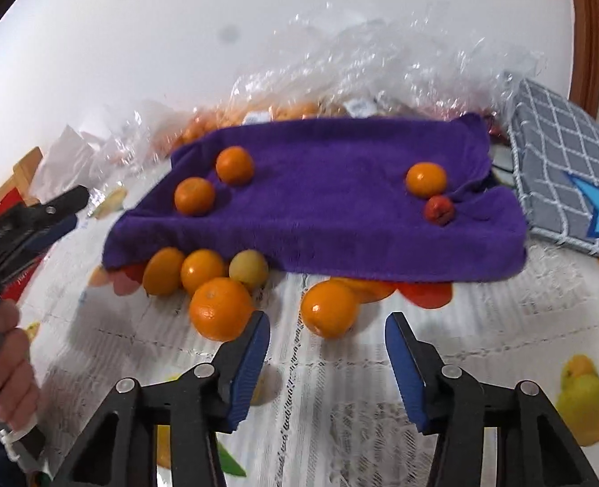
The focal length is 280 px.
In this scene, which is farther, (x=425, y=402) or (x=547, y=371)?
(x=547, y=371)

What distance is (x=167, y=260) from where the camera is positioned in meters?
0.19

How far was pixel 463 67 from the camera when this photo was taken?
248 millimetres

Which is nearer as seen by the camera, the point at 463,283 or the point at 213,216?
the point at 463,283

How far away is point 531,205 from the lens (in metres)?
0.17

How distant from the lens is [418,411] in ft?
0.21

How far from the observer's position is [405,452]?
0.10 m

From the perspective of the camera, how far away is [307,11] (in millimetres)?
349

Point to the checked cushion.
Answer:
(593, 180)

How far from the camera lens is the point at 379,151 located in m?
0.29

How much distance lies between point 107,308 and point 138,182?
249 mm

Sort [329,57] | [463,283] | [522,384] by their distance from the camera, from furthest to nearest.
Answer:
[329,57] → [463,283] → [522,384]

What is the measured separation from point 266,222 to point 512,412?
0.17 meters

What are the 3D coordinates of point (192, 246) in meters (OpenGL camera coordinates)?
(-0.084, -0.002, -0.206)

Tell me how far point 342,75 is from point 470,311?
0.38 metres

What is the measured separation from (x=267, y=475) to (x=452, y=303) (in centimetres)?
14.6

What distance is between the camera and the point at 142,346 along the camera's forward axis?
6.50 inches

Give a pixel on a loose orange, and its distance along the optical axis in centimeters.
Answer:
(329, 309), 14.1 centimeters

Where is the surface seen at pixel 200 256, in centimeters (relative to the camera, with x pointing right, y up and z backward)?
(-6.8, -0.9, -18.1)
